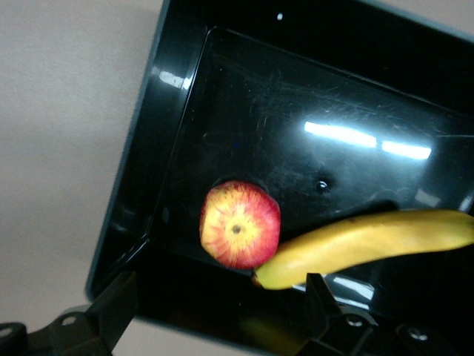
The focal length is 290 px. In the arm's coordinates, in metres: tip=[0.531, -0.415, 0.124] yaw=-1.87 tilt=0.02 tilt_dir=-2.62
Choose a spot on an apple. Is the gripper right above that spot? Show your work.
Apple: at (238, 225)
Spot straight below the gripper: (224, 253)
Offset right in the image ≈ 0.012 m
Offset up in the image ≈ 0.023 m
Image right, in the arm's axes = (cos(yaw), sin(yaw)) = (cos(-1.87), sin(-1.87)) = (-0.295, -0.956)
Image up, in the arm's axes = (-sin(yaw), cos(yaw)) = (0.956, -0.295)
Move = offset right · image right + offset up · image up = 0.012 · (-0.295, -0.956) + 0.023 · (0.956, -0.295) = (0.018, -0.018) m
Goal = tip + move = (0.531, -0.415) + (0.018, -0.018) = (0.549, -0.433) m
Length of the move = √(0.018² + (-0.018)²) = 0.025 m
Lined up (within 0.02 m)? 0.025 ≥ 0.02, so no
